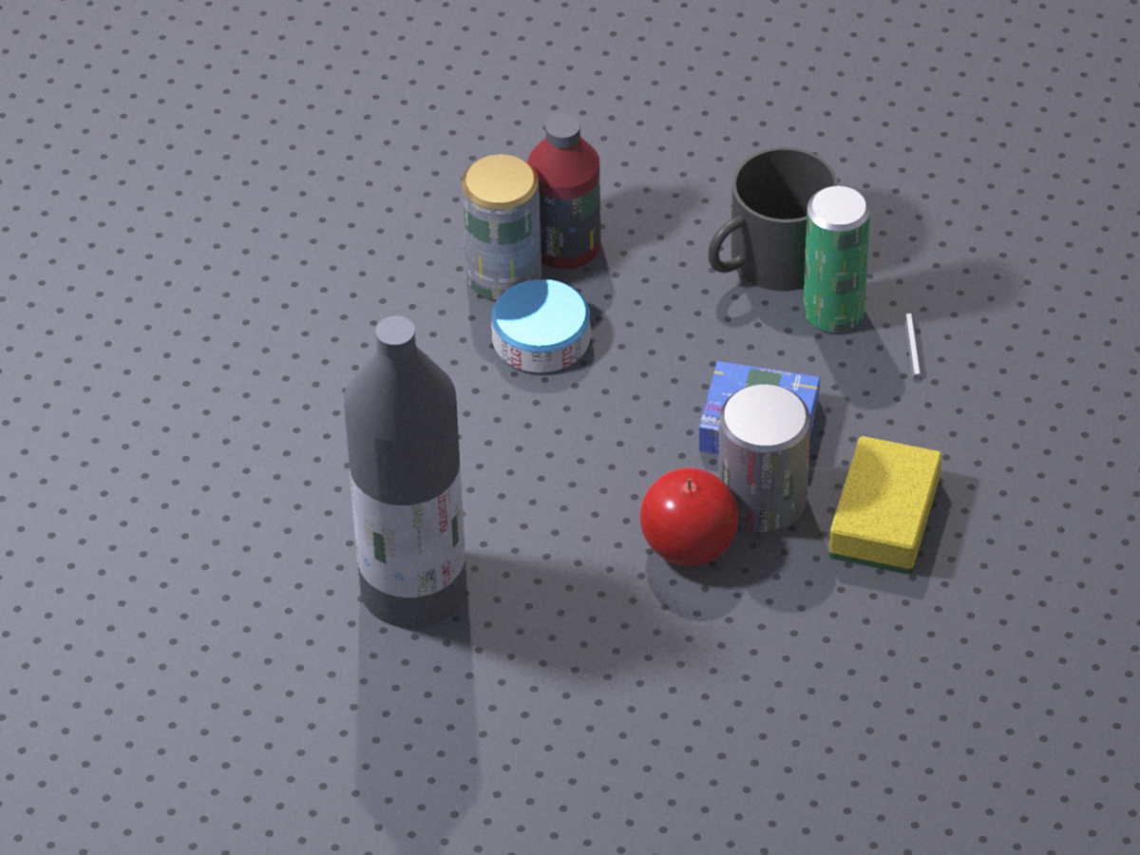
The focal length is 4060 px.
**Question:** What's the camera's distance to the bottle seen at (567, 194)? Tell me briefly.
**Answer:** 3.50 m, roughly.

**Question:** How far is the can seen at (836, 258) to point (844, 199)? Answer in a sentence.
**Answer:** I'd say 0.05 m.

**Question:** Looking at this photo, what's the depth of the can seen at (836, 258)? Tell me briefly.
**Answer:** About 3.44 m from the camera.

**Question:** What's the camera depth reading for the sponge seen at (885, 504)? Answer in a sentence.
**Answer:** The camera is 3.34 m from the sponge seen at (885, 504).

